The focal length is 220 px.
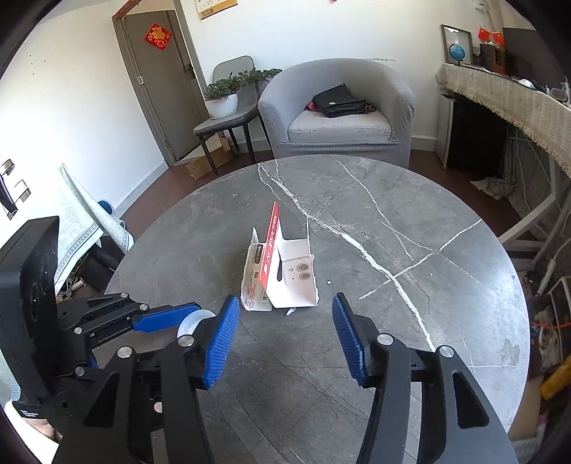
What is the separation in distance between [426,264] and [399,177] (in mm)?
143

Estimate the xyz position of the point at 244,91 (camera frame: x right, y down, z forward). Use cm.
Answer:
(-27.4, -101.6, 122.5)

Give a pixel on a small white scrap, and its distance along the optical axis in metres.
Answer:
(291, 311), 0.164 metres

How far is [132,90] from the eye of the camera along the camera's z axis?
4.595 feet

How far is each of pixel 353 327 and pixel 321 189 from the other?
20.9 cm

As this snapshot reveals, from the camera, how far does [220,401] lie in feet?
0.40

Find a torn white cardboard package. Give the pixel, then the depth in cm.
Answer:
(282, 275), 18.3 cm

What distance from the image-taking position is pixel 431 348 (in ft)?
0.38

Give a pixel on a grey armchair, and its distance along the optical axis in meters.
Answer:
[339, 111], 0.933 meters

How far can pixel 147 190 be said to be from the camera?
185.7 cm

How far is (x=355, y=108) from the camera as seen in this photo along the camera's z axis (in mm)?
920

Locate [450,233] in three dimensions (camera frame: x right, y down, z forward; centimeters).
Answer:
(16.7, -0.7, 17.6)

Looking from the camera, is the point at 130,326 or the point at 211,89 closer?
the point at 130,326

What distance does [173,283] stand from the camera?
0.21m

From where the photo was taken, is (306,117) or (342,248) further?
(306,117)

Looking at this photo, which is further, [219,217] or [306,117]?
[306,117]

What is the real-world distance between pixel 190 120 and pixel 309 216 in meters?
2.69

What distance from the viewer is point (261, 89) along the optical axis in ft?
4.08

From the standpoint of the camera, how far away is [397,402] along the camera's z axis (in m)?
0.04

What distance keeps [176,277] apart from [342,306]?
0.19 m
